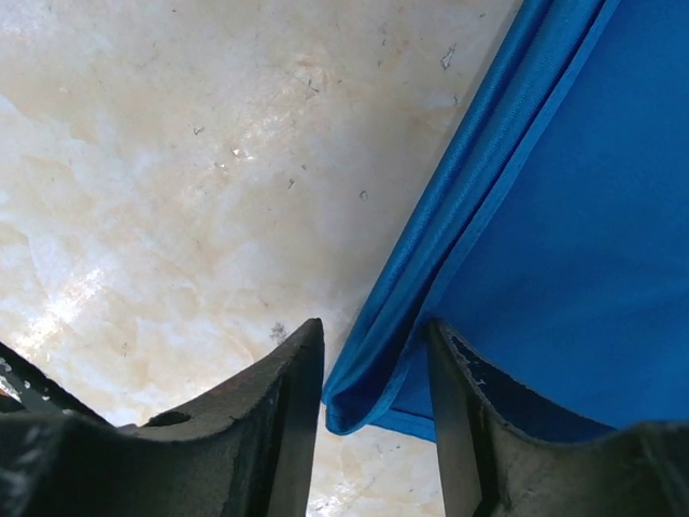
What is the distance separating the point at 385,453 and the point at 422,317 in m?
0.07

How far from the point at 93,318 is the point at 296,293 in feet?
0.24

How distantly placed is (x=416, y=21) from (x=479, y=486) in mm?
116

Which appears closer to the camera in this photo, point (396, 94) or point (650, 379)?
point (396, 94)

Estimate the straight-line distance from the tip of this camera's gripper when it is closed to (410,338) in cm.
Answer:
1.5

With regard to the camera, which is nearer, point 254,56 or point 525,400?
point 525,400

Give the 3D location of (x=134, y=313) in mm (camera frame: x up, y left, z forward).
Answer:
(-19, 72, 168)

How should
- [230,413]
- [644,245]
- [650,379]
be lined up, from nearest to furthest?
1. [230,413]
2. [644,245]
3. [650,379]

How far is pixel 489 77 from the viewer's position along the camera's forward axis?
0.13 metres

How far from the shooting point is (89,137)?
0.476 ft

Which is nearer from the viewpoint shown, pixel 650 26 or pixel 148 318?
pixel 650 26

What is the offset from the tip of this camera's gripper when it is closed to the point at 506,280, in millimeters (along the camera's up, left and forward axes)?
(14, -44, 2)

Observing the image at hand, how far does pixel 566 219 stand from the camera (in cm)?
14.1

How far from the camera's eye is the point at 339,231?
0.15 meters

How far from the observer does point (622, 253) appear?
14.5cm

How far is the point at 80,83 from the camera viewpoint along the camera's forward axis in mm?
139

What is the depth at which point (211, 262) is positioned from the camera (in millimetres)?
159

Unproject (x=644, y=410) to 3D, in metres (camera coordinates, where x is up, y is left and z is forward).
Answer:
(-0.059, -0.117, 0.169)

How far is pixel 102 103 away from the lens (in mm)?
141

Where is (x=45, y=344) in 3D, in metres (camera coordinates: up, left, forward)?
(-0.030, 0.106, 0.175)

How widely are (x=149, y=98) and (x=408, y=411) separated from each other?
13.6 centimetres

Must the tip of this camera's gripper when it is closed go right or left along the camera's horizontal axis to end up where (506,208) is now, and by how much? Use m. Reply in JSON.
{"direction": "right", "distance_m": 0.040}

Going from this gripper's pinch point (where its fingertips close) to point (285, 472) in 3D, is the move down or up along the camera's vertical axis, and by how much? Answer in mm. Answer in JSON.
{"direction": "down", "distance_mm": 18}

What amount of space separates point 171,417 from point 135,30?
109mm

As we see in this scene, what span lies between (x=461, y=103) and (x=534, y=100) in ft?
0.07

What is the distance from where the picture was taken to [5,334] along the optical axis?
174 mm

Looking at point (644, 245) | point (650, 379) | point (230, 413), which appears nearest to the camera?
point (230, 413)
